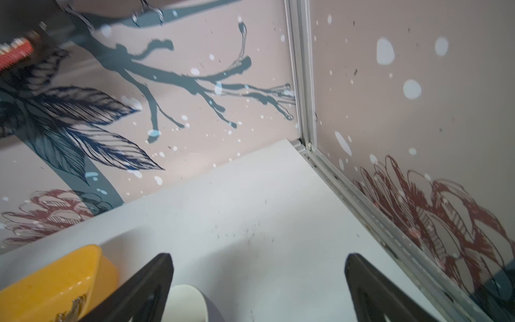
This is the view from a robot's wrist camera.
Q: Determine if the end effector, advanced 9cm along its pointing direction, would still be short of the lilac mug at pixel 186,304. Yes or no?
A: No
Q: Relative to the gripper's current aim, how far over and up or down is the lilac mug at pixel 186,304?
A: Left: 8.1cm / down: 13.8cm
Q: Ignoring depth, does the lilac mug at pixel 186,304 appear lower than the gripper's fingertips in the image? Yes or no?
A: Yes
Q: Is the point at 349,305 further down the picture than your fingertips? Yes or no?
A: Yes
